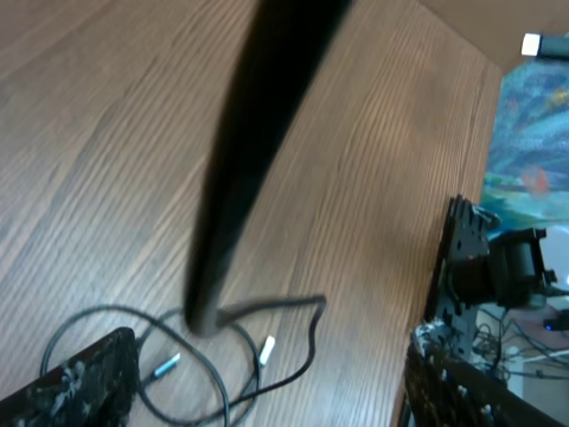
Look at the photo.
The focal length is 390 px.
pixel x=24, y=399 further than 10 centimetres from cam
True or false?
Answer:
False.
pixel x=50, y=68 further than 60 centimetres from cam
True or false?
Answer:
False.
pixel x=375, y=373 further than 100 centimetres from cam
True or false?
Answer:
False.
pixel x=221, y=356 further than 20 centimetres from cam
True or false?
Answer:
True.
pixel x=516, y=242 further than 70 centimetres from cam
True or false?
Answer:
False.
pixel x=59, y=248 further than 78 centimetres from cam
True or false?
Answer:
False.
